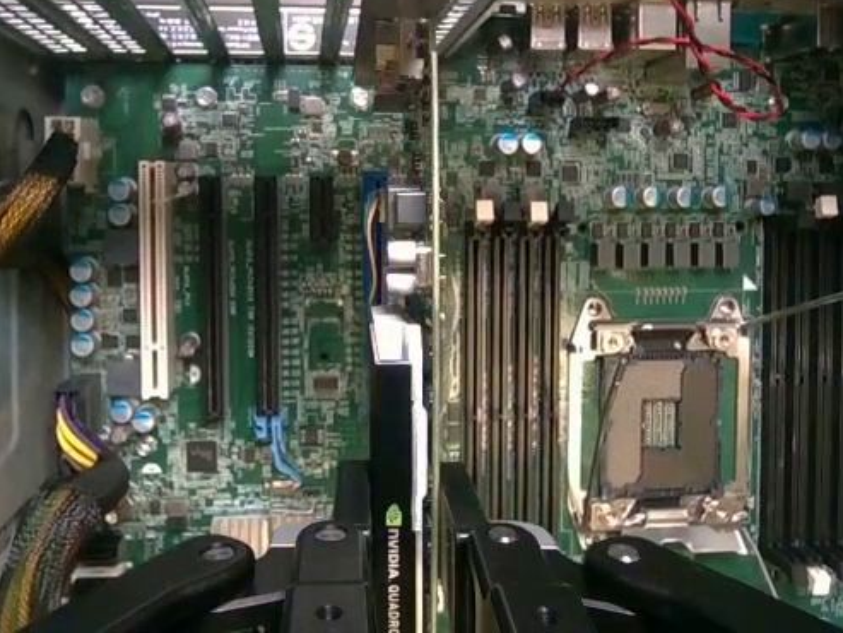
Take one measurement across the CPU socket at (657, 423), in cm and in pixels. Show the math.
Physical size ~ 7.7 cm
Endpoints: (568, 423), (749, 423)
Apparent size = 749 - 568 = 181 px
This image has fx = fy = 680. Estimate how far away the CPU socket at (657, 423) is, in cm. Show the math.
Depth = focal length * physical size / apparent size = 680 * 7.7 / 181 = 28.9 cm
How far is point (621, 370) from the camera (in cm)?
26.7
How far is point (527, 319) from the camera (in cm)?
26.4
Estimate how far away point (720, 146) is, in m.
0.271
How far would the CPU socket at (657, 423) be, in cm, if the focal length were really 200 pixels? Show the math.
Depth = focal length * physical size / apparent size = 200 * 7.7 / 181 = 8.5 cm
